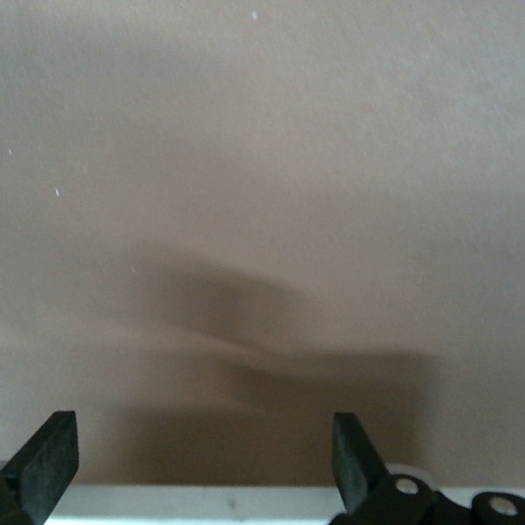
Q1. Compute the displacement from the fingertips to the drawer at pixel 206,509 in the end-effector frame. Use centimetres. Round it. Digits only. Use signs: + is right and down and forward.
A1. 0, 3, 0

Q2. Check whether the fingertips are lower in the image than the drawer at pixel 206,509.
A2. no

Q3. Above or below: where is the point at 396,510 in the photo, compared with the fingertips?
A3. below

